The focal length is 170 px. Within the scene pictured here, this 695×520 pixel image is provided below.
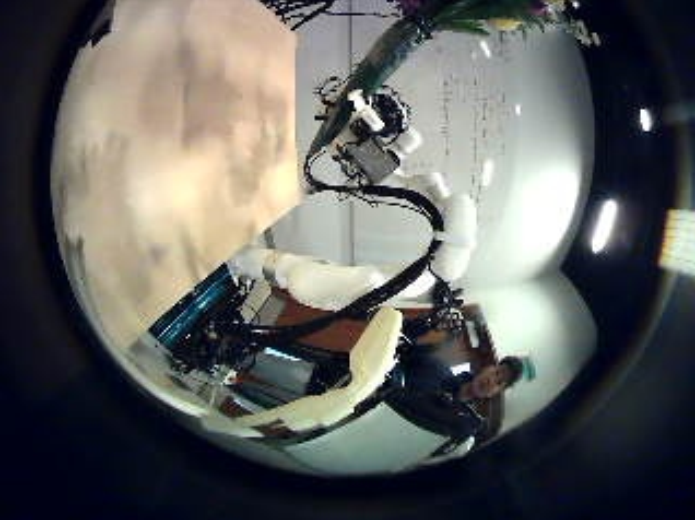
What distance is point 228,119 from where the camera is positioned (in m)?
0.229

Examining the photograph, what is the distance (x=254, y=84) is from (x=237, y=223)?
379 mm

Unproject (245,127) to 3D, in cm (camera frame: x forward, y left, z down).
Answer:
(28.0, 26.9, -29.4)

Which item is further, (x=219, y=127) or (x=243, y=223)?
(x=243, y=223)

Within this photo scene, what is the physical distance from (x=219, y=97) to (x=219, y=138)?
0.320ft

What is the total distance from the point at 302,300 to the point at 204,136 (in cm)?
39.4

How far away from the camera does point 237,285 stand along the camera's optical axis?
48.4 centimetres

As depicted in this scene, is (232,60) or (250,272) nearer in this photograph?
(232,60)

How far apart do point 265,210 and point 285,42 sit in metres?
0.582

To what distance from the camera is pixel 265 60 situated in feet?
0.621

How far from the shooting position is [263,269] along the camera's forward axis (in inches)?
16.46

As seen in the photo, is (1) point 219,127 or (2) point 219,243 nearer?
(1) point 219,127

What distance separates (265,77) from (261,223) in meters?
0.437

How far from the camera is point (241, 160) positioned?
318mm

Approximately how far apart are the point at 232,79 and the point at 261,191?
313 millimetres

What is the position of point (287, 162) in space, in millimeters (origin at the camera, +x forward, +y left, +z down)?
(480, 214, -312)

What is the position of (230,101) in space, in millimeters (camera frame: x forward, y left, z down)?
(204, 285, -314)

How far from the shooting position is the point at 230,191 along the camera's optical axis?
0.329 m

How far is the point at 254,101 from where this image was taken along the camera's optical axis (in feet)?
0.831

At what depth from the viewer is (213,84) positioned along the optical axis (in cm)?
14.4

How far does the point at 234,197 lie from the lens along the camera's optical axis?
1.138 ft
